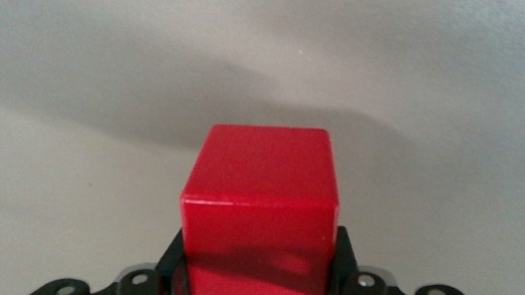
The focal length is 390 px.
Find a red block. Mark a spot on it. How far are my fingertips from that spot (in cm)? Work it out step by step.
Where the fingertips would meet: pixel (262, 261), depth ≈ 16.4 cm
Red block: pixel (260, 201), depth ≈ 12.0 cm
Forward = object depth - fingertip depth = 12.0 - 16.4 = -4.4 cm
Right of the fingertips ≈ 0.2 cm
Down from the fingertips ≈ -3.6 cm
Distance = √(forward² + right² + down²) = √((-4.4)² + 0.2² + (-3.6)²) = 5.7 cm
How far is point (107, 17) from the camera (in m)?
0.20
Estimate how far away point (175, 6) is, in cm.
19.4
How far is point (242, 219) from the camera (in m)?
0.12
